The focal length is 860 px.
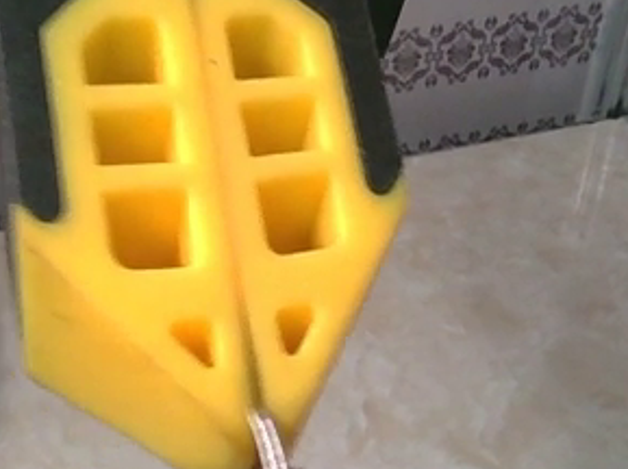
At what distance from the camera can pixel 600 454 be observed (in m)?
0.584

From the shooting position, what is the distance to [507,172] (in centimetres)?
84.1

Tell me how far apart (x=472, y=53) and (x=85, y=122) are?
2.740 ft

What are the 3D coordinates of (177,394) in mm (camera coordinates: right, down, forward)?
(-16, 18, 98)

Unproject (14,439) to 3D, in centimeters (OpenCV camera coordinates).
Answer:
(-20.5, 14.1, 57.1)

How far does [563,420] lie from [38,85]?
56.2 cm

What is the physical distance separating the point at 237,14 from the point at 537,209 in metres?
0.712

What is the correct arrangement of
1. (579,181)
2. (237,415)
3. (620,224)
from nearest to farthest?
1. (237,415)
2. (620,224)
3. (579,181)

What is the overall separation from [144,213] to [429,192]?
2.361 ft

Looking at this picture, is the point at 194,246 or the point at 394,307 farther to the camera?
the point at 394,307

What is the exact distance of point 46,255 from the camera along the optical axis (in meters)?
0.096

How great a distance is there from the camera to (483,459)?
579mm

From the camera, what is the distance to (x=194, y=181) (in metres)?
0.105

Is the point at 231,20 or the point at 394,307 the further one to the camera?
the point at 394,307

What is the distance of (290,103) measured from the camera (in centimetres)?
11.3

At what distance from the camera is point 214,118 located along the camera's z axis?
0.356ft

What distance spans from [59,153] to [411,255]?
64.9 centimetres

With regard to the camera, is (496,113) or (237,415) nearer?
(237,415)

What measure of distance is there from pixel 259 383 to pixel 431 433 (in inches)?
20.19

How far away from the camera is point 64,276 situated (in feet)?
0.315

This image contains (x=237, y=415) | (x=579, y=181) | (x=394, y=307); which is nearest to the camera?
(x=237, y=415)

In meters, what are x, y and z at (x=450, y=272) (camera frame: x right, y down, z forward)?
(0.111, 0.031, 0.723)

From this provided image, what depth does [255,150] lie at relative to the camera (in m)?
0.116
